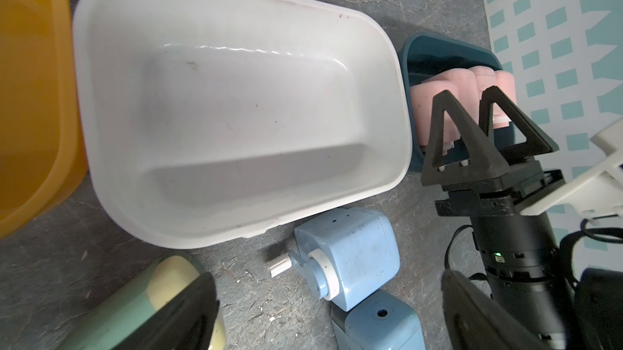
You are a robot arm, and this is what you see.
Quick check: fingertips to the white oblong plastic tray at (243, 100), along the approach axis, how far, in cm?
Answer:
Around 15.6 cm.
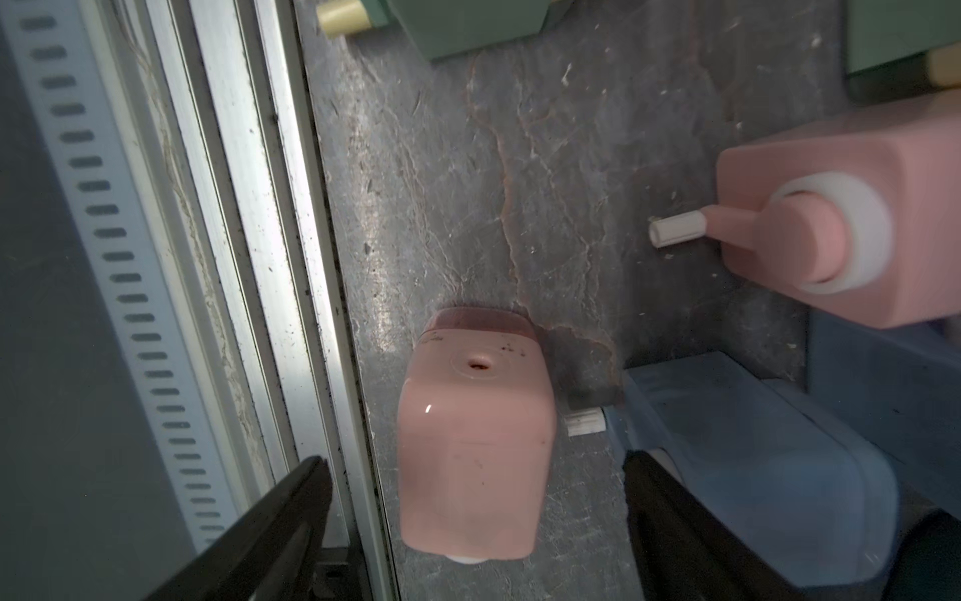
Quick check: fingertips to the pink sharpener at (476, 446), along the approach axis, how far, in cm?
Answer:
Around 1.2 cm.
